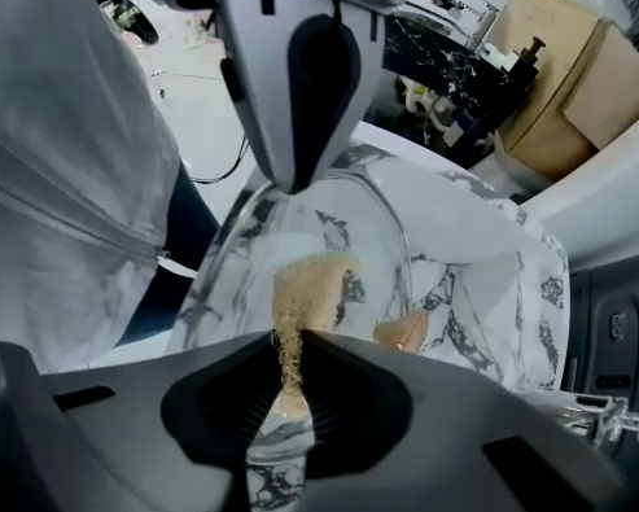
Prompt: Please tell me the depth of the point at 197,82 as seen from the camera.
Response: 1.079 m

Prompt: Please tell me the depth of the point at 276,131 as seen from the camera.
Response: 0.077 m

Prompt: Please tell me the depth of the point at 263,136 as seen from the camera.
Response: 0.076 m

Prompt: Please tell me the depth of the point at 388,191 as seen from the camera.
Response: 0.219 m

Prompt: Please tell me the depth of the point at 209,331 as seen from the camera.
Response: 0.109 m

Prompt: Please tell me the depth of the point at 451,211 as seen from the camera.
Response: 0.214 m

